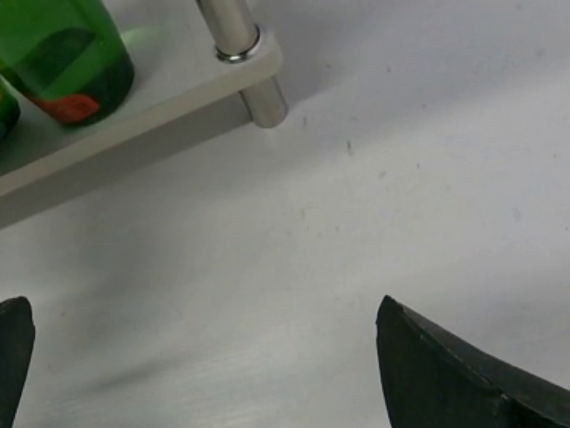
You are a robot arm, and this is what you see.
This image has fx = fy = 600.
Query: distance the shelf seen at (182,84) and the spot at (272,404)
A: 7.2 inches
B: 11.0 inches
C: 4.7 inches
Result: A: 7.2 inches
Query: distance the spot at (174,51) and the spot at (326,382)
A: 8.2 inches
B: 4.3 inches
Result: A: 8.2 inches
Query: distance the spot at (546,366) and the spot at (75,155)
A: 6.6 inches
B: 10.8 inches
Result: B: 10.8 inches
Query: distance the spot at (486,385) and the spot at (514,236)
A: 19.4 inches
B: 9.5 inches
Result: B: 9.5 inches
